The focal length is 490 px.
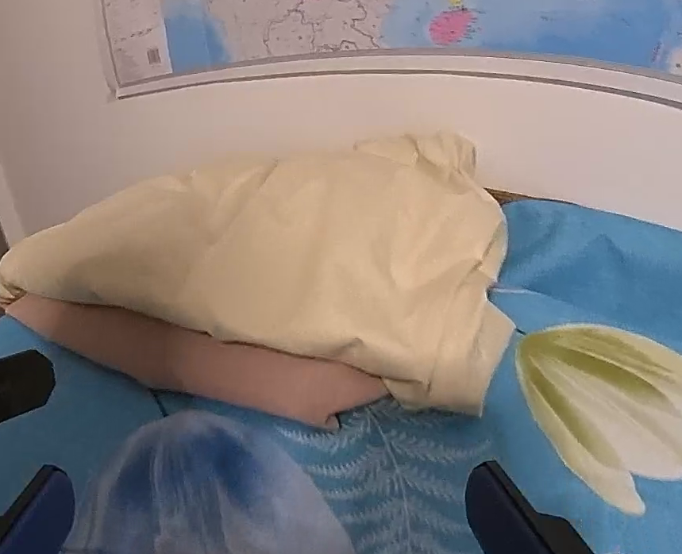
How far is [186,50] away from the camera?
1.663 feet

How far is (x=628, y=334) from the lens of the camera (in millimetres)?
259

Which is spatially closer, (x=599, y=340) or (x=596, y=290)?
(x=599, y=340)

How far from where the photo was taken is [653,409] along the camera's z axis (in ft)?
0.699

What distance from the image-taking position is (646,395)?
222 millimetres

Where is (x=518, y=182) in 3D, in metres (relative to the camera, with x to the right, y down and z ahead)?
(0.141, -0.076, 0.366)

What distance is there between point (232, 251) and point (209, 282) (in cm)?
2.1

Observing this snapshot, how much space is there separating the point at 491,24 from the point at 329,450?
31.2 centimetres

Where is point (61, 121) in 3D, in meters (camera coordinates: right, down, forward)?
(-0.490, -0.297, 0.753)

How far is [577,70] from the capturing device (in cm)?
29.8

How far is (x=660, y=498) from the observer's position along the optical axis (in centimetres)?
16.7

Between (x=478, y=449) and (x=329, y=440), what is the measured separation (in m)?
0.070

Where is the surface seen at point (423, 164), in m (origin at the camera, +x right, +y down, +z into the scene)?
(0.057, -0.077, 0.326)

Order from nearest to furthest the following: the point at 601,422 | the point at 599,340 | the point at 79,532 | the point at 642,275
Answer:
the point at 79,532 → the point at 601,422 → the point at 599,340 → the point at 642,275

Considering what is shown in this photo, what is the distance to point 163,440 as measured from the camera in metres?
0.225

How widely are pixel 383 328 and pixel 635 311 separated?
0.706 ft

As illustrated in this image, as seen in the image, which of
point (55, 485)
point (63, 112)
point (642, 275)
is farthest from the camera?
point (63, 112)

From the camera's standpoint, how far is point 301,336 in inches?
8.63

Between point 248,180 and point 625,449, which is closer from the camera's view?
point 625,449

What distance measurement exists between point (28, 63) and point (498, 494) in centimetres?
101.1

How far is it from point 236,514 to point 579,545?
15.2 cm

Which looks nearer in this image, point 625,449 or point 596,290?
point 625,449

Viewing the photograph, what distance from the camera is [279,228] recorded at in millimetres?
261
